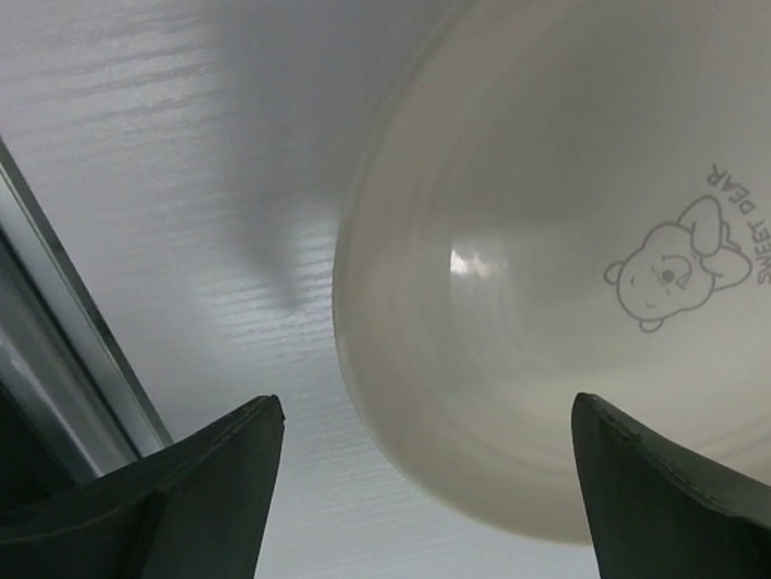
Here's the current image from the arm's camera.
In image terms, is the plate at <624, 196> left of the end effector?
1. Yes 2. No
2.
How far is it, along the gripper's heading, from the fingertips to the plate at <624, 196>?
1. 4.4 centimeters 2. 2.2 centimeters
1.
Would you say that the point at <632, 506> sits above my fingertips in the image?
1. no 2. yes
1.
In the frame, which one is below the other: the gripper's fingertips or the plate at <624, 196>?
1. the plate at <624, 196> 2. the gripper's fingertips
2.
